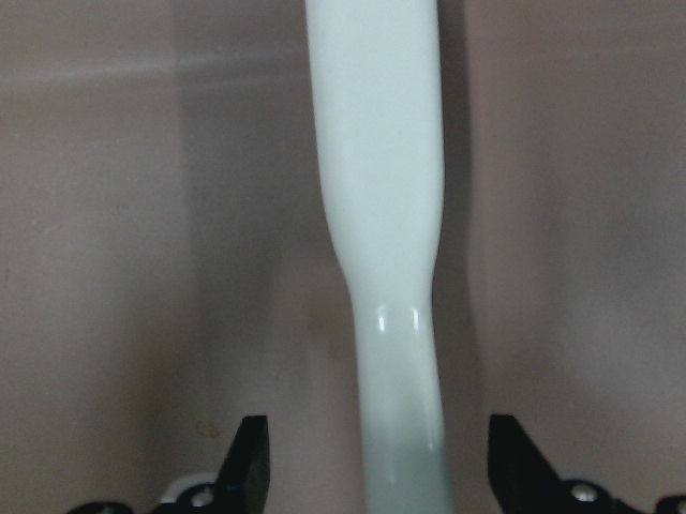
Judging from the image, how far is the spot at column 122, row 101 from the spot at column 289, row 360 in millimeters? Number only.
126
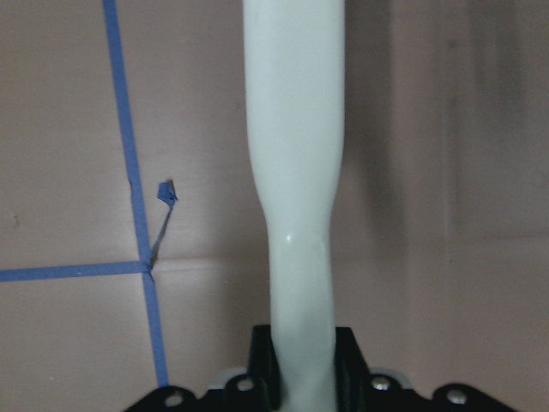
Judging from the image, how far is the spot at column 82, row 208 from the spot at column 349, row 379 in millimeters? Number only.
270
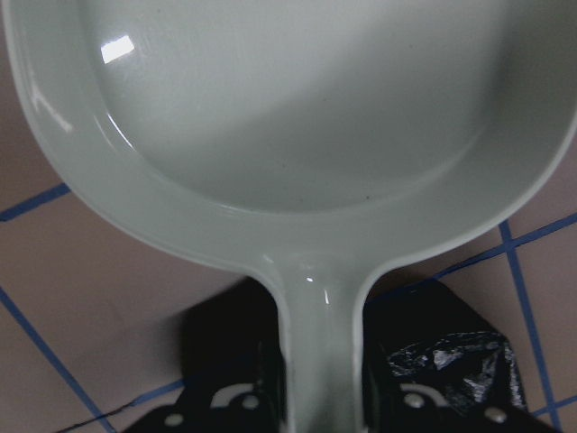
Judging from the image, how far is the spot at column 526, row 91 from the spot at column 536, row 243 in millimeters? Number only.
298
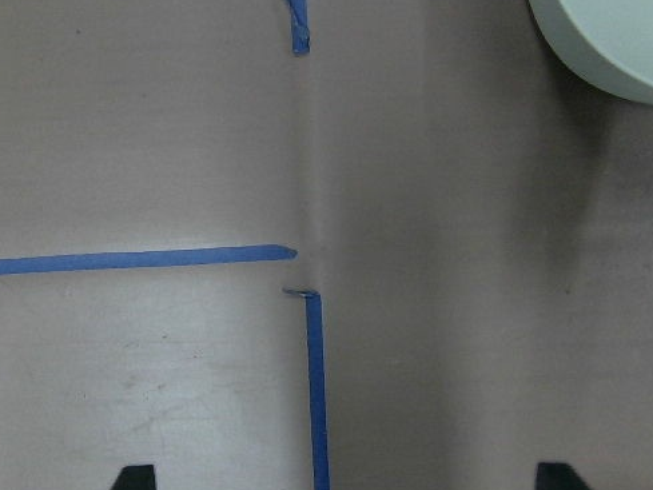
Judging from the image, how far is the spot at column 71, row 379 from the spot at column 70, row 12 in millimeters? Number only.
233
